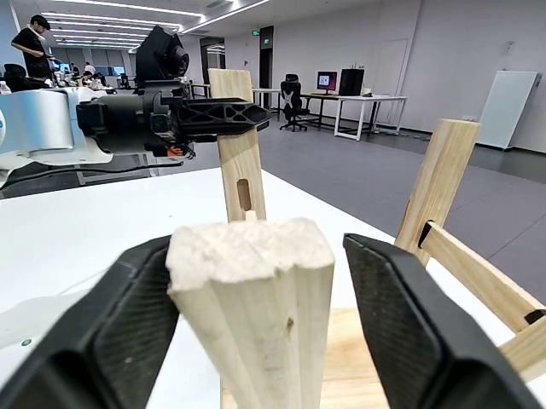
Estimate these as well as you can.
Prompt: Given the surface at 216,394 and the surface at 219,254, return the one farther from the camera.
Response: the surface at 216,394

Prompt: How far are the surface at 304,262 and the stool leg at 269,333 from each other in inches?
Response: around 1.1 inches

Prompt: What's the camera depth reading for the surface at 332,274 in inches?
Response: around 3.2 inches

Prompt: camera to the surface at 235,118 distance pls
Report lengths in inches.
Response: around 8.1 inches

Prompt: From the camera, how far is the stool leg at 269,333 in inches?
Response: around 3.4 inches

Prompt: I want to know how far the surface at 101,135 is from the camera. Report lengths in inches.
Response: around 8.2 inches

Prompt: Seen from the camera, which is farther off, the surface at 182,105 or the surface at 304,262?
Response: the surface at 182,105

